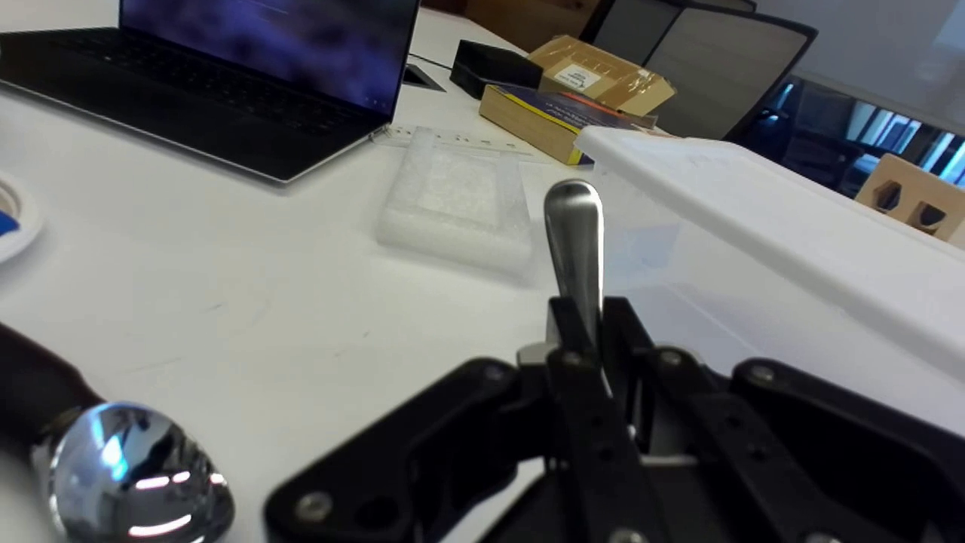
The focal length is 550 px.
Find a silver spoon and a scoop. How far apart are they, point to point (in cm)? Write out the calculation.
Silver spoon: pixel (575, 229), depth ≈ 17.8 cm
Scoop: pixel (136, 476), depth ≈ 17.5 cm
Gap across the image ≈ 16.0 cm
Depth gap = 17.8 − 17.5 = 0.3 cm
Straight-line distance = √(gap across the image² + depth gap²) = √(16.0² + 0.3²) = 16.0 cm
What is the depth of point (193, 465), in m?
0.188
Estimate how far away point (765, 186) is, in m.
0.406
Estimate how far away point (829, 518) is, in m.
0.073
